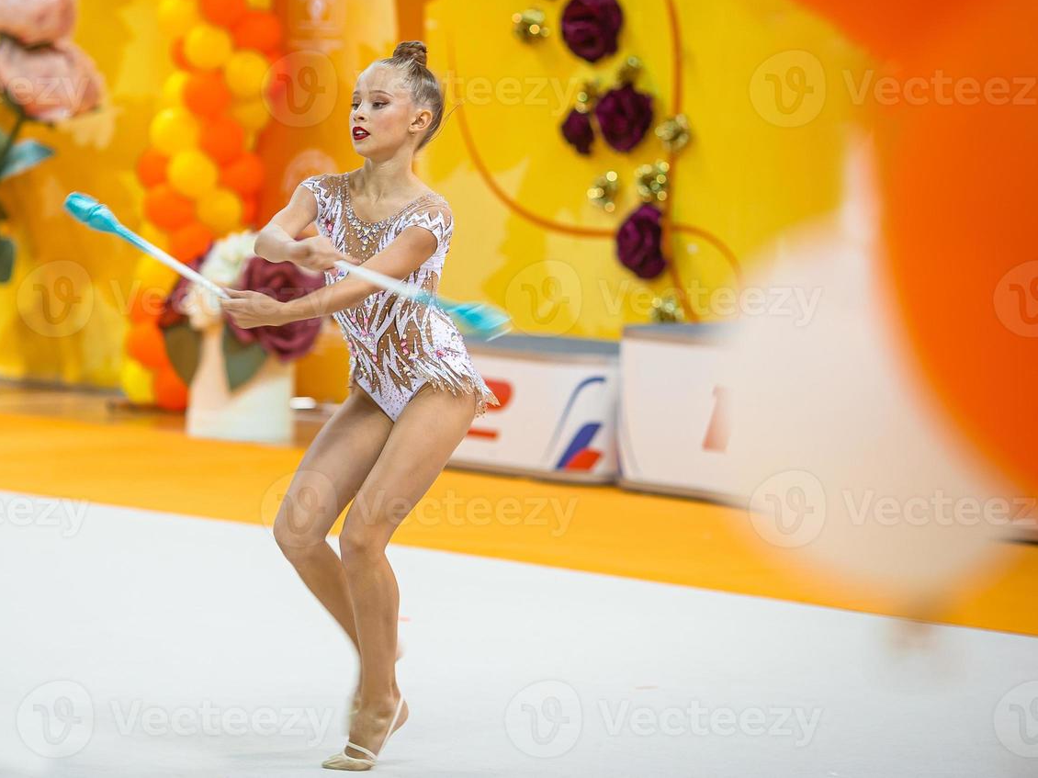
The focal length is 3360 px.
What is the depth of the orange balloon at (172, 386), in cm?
1500.8
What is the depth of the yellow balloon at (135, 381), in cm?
1510.9
